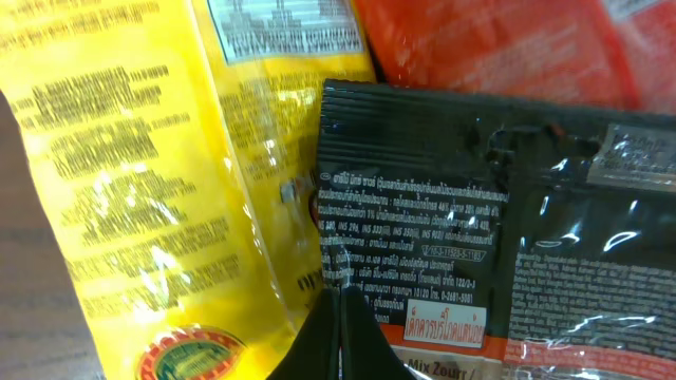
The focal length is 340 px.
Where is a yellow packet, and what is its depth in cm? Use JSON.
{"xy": [107, 83], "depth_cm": 8.0}
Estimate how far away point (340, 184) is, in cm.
9.3
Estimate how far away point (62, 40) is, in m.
0.08
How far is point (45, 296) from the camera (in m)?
0.11
